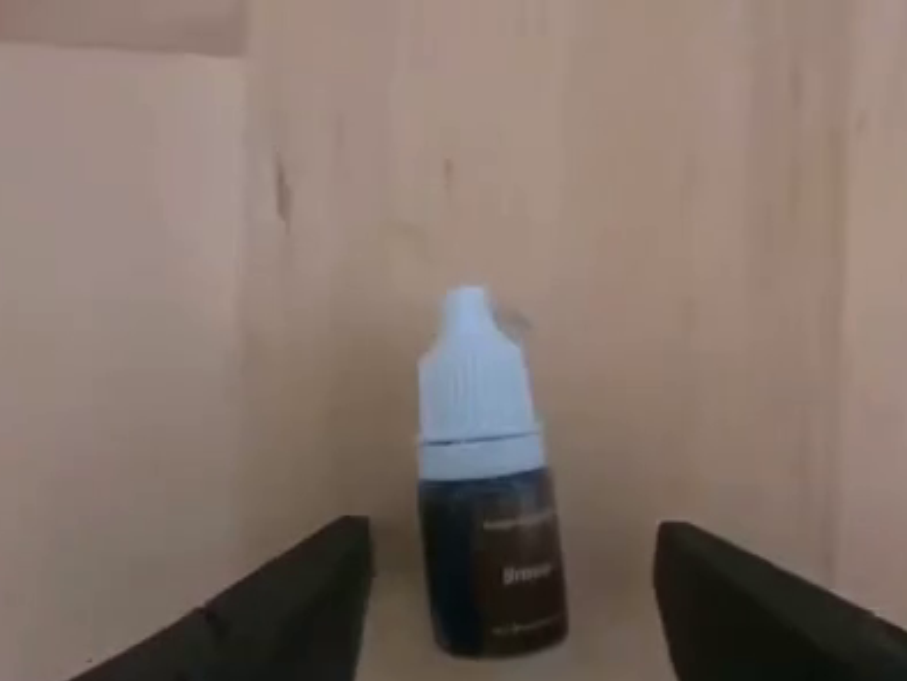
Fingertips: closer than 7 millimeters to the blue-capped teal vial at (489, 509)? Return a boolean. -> false
